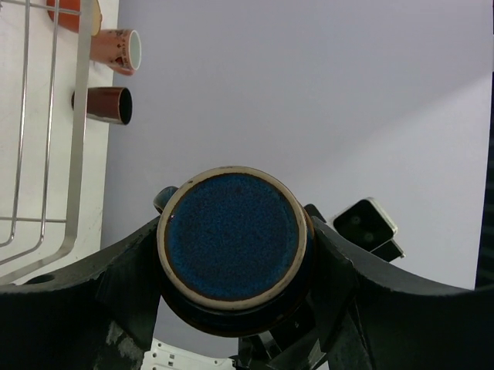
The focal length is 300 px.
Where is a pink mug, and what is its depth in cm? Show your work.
Pixel: (116, 48)
Edge pixels: (115, 29), (115, 71)
Size in pixels = 71 - 29 = 42 px
True size ≈ 7.1 cm
Distance from the camera = focal length · true size / size in pixels = 300 · 7.1 / 42 = 50.7 cm
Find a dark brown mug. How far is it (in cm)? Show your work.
Pixel: (109, 105)
Edge pixels: (109, 87), (109, 122)
Size in pixels = 122 - 87 = 35 px
True size ≈ 5.9 cm
Distance from the camera = focal length · true size / size in pixels = 300 · 5.9 / 35 = 50.6 cm
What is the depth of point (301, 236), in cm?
10.2
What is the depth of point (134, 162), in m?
0.723
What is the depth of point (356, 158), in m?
0.760
